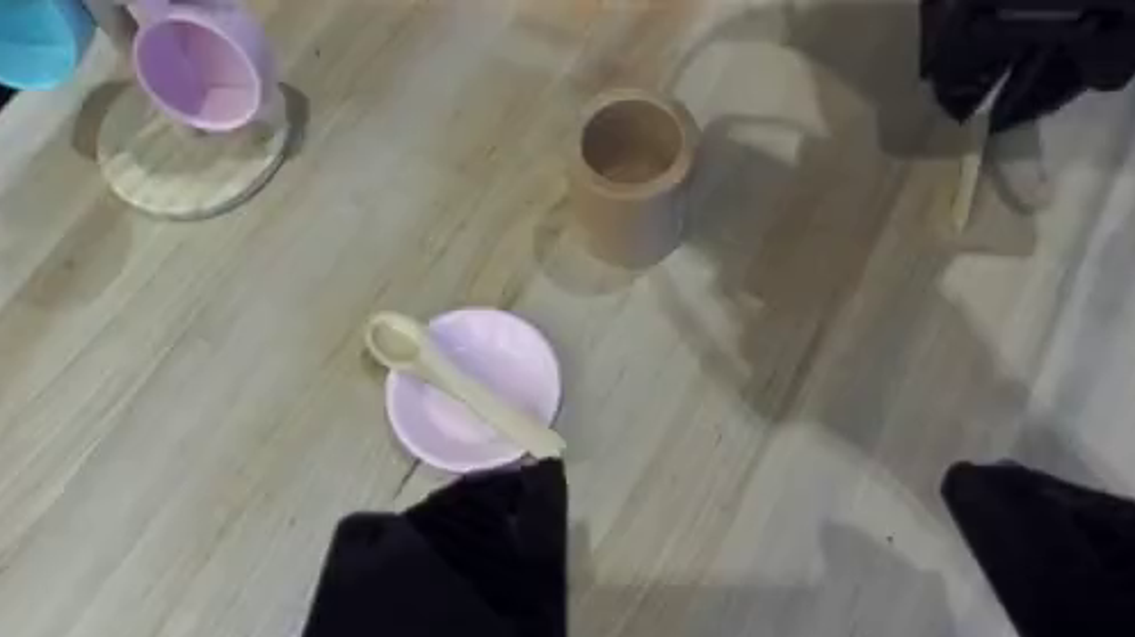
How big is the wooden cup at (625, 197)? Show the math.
Real size ≈ 7.6 cm
Edge pixels: (615, 263), (643, 92)
Size in the image = √((643 − 615)² + (263 − 92)²) = 173 px
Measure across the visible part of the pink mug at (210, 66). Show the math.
Real size ≈ 6.0 cm
Edge pixels: (135, 66), (275, 66)
Size in the image = 275 − 135 = 140 px
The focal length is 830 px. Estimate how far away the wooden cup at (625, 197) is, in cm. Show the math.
Distance = focal length × real size ÷ size in the image = 830 × 7.6 ÷ 173 = 36.5 cm
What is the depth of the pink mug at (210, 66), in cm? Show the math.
Distance = focal length × real size ÷ size in the image = 830 × 6.0 ÷ 140 = 35.6 cm
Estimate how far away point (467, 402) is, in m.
0.370
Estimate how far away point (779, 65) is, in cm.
43.8
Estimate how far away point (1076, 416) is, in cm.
36.6
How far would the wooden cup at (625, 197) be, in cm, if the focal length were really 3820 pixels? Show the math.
Distance = focal length × real size ÷ size in the image = 3820 × 7.6 ÷ 173 = 167.8 cm
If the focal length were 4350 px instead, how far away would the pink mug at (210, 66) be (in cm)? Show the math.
Distance = focal length × real size ÷ size in the image = 4350 × 6.0 ÷ 140 = 186.4 cm
